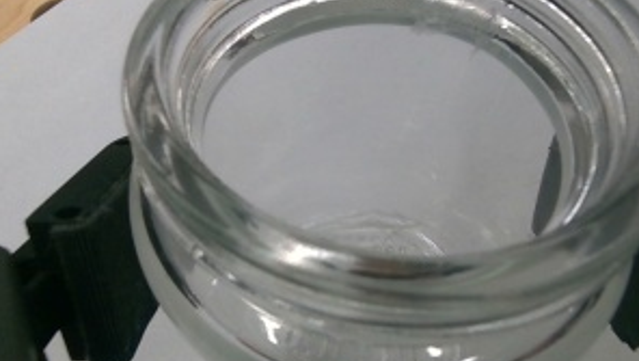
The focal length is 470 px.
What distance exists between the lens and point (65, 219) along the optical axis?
74 millimetres

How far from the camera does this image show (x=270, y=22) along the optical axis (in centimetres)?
14.2

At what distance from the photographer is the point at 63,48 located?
310mm

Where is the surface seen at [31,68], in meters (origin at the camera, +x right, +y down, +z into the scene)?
(-0.178, -0.069, 0.299)

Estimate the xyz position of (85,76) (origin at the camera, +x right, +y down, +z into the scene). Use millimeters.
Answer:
(-142, -63, 292)

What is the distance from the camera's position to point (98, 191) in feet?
0.26

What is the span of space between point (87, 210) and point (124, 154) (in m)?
0.02

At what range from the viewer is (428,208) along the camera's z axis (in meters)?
0.22

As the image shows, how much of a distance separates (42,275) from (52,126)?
226mm

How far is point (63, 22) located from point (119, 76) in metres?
0.08

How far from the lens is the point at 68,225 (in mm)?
71

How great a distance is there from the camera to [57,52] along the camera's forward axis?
1.008 feet

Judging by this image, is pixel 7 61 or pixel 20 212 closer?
pixel 20 212

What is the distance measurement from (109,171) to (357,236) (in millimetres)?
142

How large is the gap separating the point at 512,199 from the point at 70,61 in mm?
275

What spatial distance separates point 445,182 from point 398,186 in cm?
2.3

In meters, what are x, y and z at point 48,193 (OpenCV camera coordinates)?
(-0.136, 0.007, 0.239)

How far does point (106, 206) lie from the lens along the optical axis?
7.6cm

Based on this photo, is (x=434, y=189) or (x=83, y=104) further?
(x=83, y=104)

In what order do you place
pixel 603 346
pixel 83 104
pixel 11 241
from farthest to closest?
pixel 83 104, pixel 11 241, pixel 603 346

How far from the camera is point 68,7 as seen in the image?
0.34 metres

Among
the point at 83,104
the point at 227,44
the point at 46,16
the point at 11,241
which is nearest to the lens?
the point at 227,44

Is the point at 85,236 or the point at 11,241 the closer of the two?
the point at 85,236
